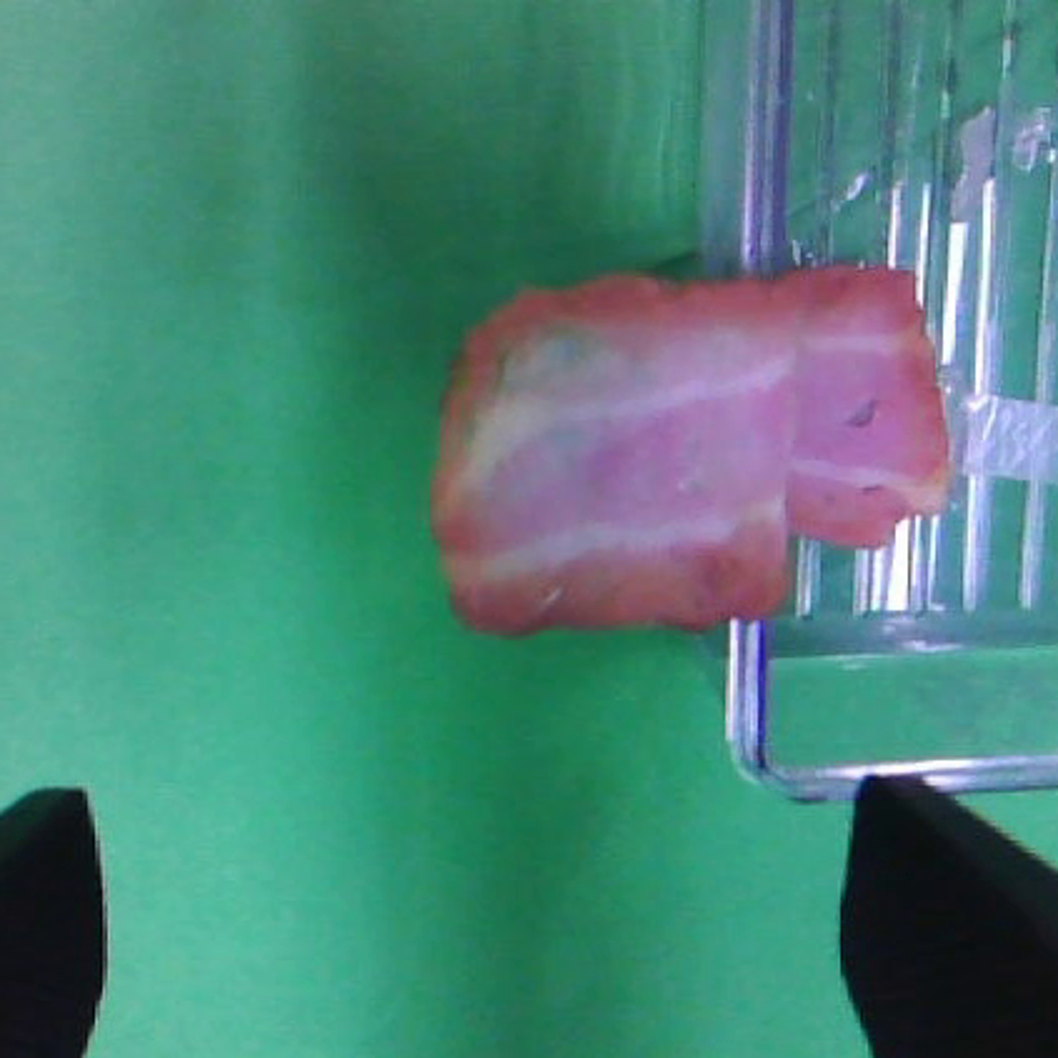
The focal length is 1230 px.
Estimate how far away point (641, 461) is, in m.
0.15
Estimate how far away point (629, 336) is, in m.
0.15
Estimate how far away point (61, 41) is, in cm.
20.0
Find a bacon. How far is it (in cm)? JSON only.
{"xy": [644, 431], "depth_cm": 15.3}
